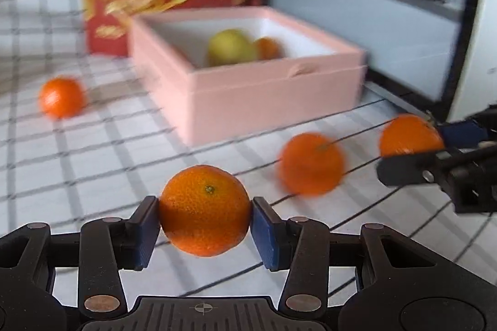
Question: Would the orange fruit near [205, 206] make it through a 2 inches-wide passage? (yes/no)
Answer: Yes

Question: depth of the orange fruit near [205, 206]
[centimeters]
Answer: 13.2 centimeters

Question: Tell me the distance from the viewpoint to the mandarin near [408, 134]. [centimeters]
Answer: 16.7 centimeters

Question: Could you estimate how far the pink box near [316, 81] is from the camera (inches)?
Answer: 12.1 inches

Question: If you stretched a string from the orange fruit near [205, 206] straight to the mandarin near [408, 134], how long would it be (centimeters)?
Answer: 12.2 centimeters

